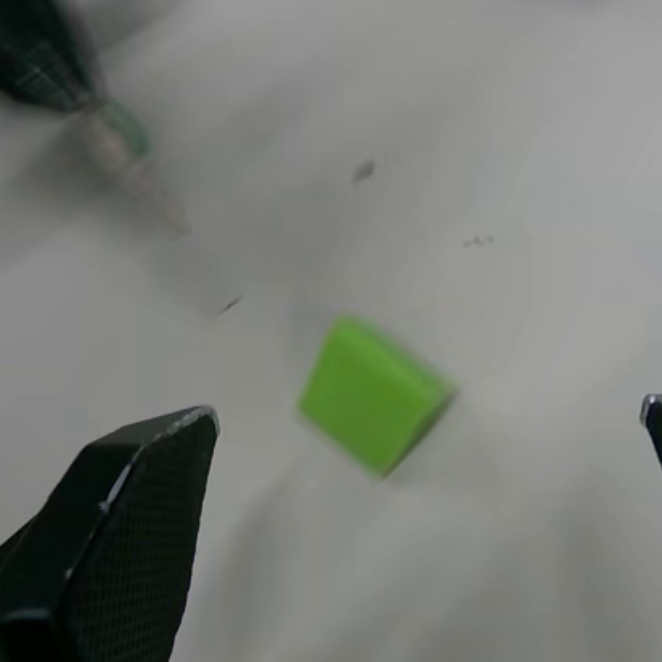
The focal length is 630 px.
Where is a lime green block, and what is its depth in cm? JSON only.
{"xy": [373, 396], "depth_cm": 15.0}
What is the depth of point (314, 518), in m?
0.15
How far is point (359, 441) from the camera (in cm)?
15.6
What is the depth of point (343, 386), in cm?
15.3
